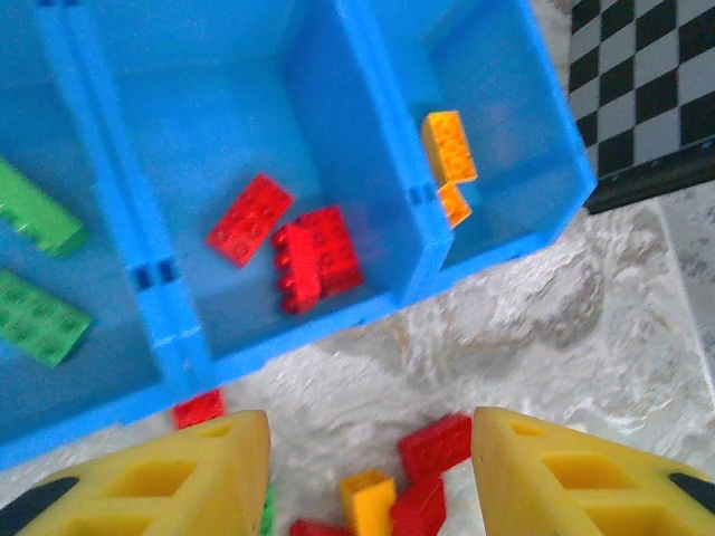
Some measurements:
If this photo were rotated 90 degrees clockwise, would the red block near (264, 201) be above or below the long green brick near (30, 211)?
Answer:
below
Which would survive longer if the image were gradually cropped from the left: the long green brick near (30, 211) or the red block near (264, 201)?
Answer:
the red block
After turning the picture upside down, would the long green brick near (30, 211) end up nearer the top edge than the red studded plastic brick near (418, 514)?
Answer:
no
